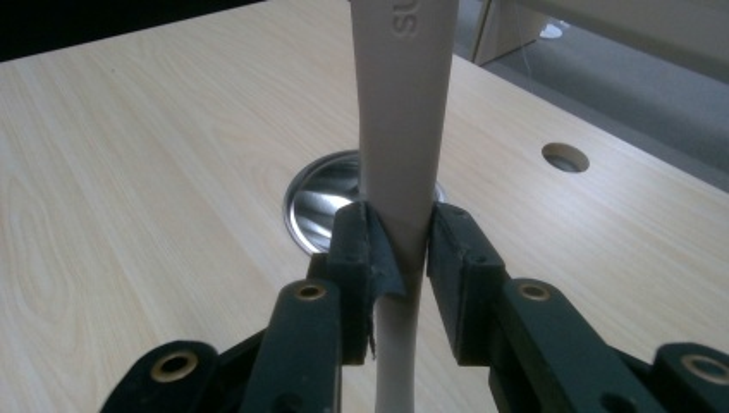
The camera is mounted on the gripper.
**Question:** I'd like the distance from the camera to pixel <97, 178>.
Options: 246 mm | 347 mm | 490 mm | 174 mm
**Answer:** 347 mm

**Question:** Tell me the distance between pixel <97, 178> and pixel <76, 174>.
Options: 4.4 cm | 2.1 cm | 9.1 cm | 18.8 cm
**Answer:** 2.1 cm

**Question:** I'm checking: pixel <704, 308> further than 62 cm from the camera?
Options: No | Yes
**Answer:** No

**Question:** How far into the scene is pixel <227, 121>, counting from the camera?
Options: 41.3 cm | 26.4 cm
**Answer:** 41.3 cm

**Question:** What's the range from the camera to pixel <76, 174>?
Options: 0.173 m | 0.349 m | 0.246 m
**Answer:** 0.349 m

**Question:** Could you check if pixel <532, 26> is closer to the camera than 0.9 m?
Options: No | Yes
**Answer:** No

